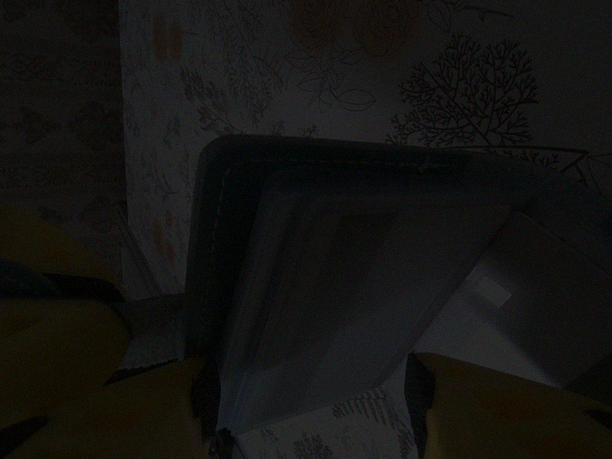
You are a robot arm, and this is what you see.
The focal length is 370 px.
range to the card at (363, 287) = 9 cm
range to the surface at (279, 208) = 6 cm
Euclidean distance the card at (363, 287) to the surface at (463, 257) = 3 cm
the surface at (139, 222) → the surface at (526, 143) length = 47 cm
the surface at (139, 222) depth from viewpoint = 48 cm
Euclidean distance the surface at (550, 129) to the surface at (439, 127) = 3 cm
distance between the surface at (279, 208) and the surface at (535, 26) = 8 cm
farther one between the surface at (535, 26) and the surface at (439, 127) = the surface at (439, 127)
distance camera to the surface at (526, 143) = 10 cm
